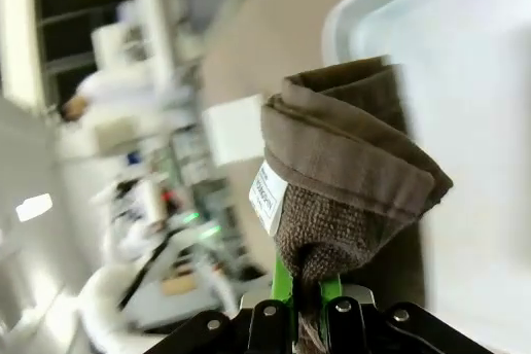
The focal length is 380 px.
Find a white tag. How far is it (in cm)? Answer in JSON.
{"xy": [268, 188], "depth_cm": 12.3}
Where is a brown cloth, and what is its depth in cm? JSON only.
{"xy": [361, 180], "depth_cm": 11.1}
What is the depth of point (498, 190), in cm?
25.8
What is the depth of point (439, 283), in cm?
34.3
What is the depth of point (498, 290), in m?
0.273
